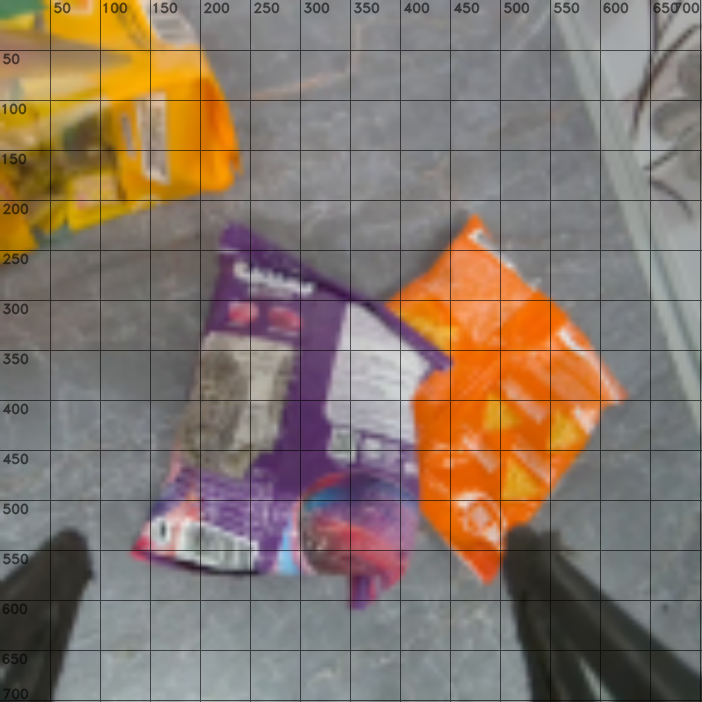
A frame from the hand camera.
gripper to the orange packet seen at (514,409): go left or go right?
Right
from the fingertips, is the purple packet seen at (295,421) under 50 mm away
No
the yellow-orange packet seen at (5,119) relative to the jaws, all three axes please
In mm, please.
99 mm to the left, 79 mm up, 99 mm forward
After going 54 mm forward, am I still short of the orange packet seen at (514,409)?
Yes
